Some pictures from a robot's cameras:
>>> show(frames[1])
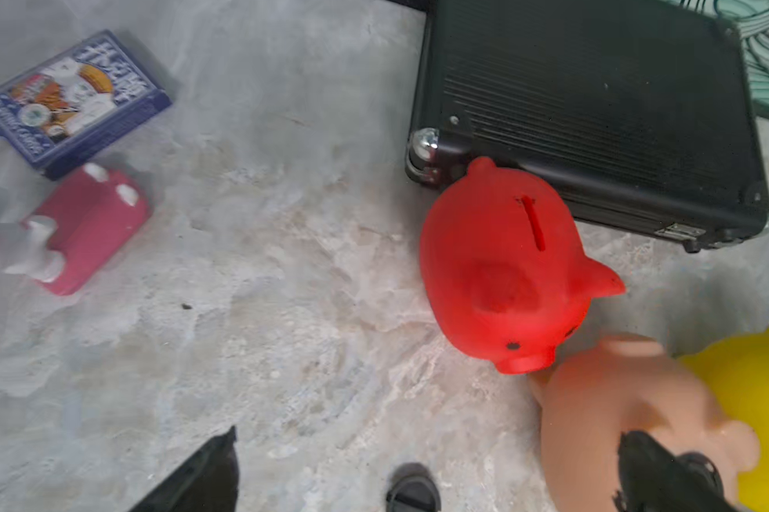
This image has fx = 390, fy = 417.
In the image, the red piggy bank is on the right.
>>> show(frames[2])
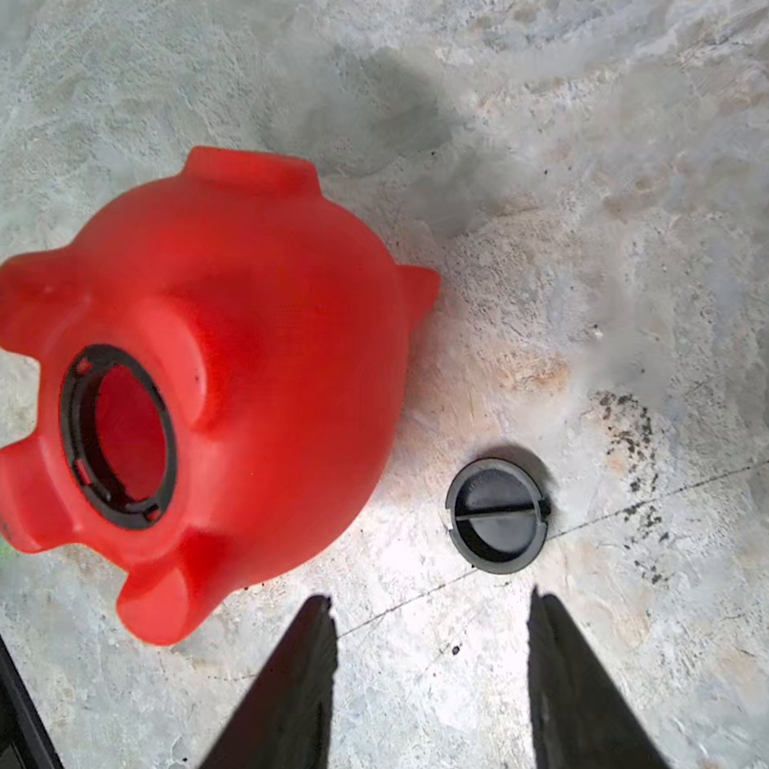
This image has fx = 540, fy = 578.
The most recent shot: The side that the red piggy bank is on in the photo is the left.
